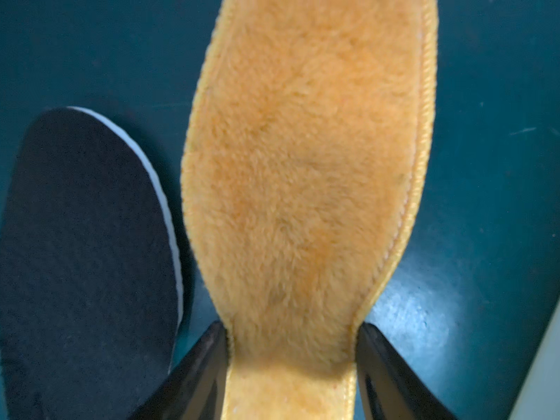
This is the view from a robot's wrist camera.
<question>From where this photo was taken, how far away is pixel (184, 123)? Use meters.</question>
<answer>0.092</answer>
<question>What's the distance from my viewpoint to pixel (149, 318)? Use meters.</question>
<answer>0.104</answer>
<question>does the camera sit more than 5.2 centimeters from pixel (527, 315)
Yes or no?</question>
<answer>yes</answer>
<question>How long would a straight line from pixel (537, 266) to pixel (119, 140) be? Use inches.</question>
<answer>6.6</answer>
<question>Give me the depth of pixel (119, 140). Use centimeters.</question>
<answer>8.9</answer>
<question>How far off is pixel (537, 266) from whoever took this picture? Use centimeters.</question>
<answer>8.7</answer>
